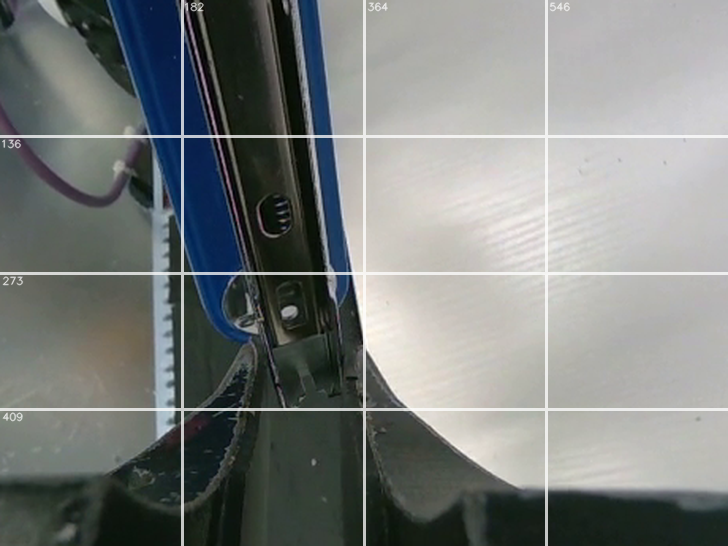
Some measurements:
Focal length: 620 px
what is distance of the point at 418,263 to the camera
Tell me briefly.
Roughly 32.2cm.
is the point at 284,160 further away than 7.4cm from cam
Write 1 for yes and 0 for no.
1
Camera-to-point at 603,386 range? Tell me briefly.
26.8cm from the camera.
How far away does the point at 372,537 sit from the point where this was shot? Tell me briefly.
About 6.1cm.
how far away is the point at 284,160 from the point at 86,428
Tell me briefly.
They're about 32.8cm apart.
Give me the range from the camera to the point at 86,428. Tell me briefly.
It's 36.2cm away.
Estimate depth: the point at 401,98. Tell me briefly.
That's 36.5cm.
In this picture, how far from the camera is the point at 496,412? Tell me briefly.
28.1cm from the camera.
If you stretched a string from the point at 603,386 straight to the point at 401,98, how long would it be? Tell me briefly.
Best guess: 19.6cm.
